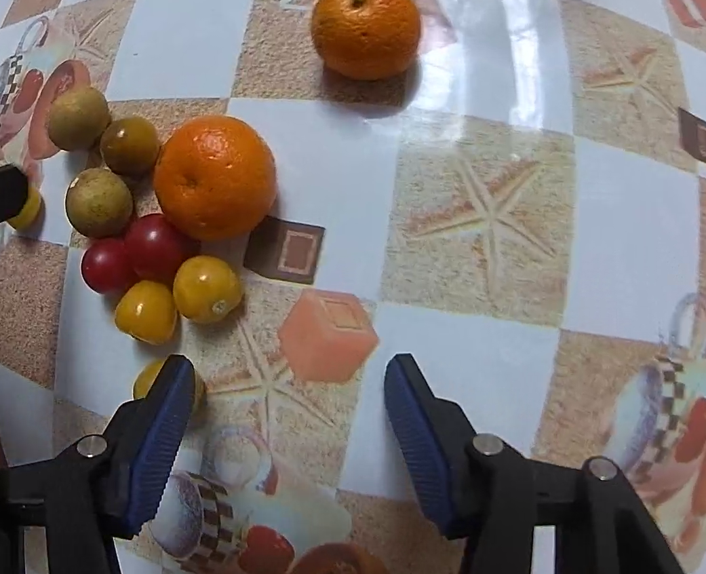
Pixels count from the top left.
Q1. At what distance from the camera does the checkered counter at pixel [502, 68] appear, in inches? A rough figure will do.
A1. about 5 inches

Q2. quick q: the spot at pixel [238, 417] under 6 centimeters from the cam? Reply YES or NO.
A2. NO

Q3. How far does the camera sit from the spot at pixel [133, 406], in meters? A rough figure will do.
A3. about 0.09 meters

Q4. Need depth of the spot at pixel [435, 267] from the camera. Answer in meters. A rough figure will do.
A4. about 0.13 meters

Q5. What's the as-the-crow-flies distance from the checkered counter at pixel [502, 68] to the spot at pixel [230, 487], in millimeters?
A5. about 180 millimeters

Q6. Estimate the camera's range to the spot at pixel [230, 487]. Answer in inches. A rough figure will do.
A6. about 5 inches

